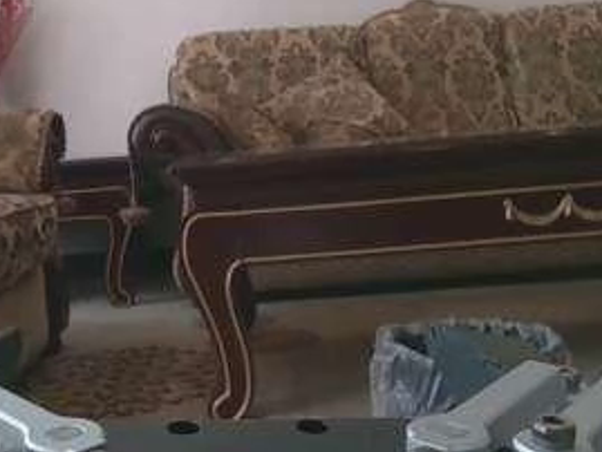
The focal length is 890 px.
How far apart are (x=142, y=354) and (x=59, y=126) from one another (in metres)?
0.653

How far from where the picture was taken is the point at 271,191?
1668 millimetres

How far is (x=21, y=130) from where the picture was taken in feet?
7.357

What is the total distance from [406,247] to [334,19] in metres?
2.210

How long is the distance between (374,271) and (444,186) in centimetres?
109.4

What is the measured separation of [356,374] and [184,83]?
171.9cm

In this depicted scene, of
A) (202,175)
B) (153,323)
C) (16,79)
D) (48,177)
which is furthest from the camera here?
(16,79)

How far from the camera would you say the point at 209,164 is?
161.0 centimetres

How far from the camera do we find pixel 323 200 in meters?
1.679

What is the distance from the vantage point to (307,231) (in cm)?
168.5

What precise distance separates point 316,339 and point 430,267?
63.3cm

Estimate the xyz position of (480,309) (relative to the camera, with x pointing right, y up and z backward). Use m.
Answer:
(0.491, -0.229, -2.595)

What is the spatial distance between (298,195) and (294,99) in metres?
1.647

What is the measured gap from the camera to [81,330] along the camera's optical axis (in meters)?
2.601

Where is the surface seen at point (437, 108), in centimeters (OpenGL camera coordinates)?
(50.9, 45.2, -342.6)

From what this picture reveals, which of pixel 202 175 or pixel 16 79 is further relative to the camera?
pixel 16 79

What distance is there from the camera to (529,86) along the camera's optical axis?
3.456 metres

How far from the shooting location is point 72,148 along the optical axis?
364.6cm

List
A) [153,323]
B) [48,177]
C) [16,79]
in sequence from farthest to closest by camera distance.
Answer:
1. [16,79]
2. [153,323]
3. [48,177]

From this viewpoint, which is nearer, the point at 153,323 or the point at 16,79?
the point at 153,323

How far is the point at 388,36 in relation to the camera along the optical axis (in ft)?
11.394

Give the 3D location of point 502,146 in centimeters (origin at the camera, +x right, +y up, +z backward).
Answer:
(36.1, 14.8, -166.3)
